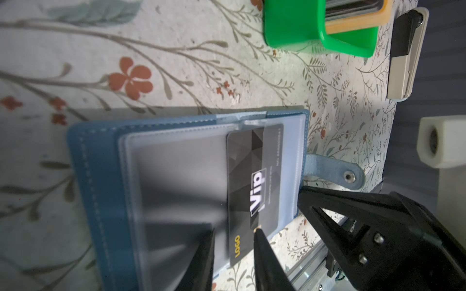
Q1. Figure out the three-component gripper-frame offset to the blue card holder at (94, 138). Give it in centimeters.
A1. 4.8 centimetres left, then 6.4 centimetres up, then 0.9 centimetres back

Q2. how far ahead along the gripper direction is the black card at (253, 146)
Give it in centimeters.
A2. 3.0 centimetres

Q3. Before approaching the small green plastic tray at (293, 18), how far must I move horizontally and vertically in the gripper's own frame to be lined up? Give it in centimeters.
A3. 3.3 centimetres right, then 10.5 centimetres up

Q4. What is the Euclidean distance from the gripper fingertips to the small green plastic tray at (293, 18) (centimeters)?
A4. 11.8 centimetres

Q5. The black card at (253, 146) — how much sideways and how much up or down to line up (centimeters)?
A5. 1.4 centimetres right, then 4.2 centimetres up

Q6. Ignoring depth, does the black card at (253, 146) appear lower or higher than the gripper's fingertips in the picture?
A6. higher

